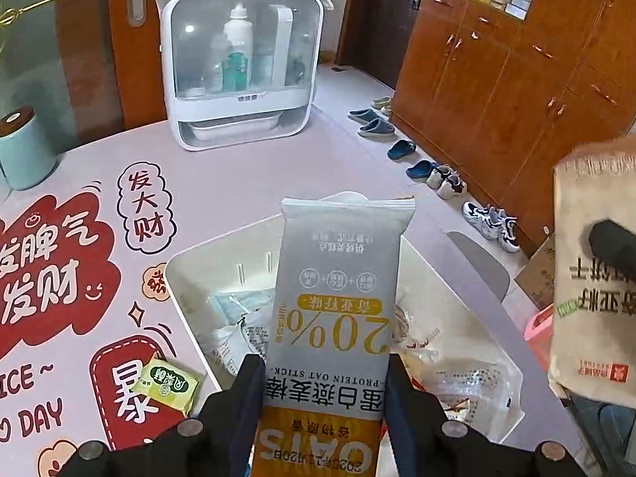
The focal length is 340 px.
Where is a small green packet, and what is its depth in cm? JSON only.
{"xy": [170, 382], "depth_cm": 30.7}
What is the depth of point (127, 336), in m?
0.342
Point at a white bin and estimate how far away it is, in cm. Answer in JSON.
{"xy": [503, 391], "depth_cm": 26.6}
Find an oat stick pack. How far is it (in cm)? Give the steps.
Position in the image: (331, 341)
Edges: (268, 348), (388, 361)
Span in the image = √((388 - 268)² + (361 - 348)²) = 121 px
Actual span ≈ 4.0 cm
Distance from the camera = focal length × actual span / span in the image = 340 × 4.0 / 121 = 11.2 cm
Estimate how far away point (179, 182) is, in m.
0.498
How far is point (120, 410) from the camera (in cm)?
29.3
